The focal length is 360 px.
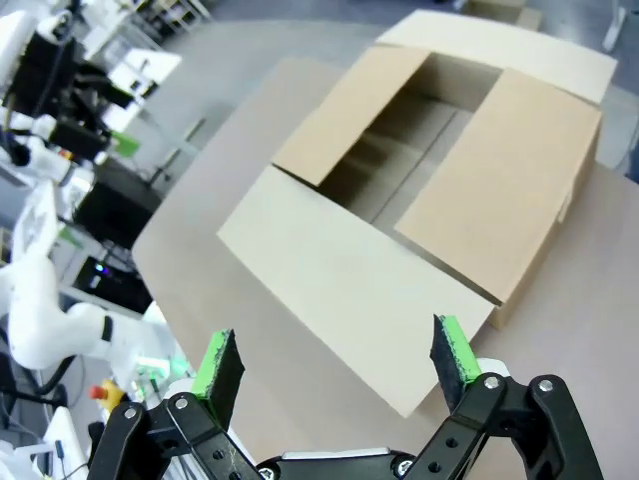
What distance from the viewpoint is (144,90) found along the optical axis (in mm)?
1360

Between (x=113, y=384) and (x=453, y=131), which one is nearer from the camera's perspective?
(x=453, y=131)

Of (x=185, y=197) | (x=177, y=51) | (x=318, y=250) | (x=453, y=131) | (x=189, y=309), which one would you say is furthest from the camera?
(x=177, y=51)

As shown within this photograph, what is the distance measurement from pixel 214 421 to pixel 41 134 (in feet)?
6.222

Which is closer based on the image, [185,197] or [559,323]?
[559,323]

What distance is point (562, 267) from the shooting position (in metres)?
0.350

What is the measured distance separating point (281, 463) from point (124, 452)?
0.137 feet

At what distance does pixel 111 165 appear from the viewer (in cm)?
182.6

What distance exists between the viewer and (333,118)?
0.453 metres

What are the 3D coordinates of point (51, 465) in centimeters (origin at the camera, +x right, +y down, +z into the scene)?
(-76.1, 61.5, 68.6)

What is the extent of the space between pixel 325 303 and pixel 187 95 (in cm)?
313.0

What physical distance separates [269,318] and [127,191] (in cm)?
149.8

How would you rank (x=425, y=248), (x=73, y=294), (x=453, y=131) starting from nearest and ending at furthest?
(x=425, y=248), (x=453, y=131), (x=73, y=294)

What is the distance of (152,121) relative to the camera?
1.494 m

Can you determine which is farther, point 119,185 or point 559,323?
point 119,185

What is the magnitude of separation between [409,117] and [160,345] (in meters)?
0.696

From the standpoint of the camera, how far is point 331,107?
1.541 ft

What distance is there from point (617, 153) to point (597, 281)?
106.4 cm

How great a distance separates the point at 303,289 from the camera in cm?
38.4

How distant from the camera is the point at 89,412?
6.447 feet

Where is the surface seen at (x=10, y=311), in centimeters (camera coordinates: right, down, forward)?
(-56.6, 11.6, 48.3)

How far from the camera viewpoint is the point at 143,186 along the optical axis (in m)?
2.001

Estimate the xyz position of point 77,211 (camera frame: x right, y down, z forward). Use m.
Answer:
(-1.128, -0.169, 1.424)
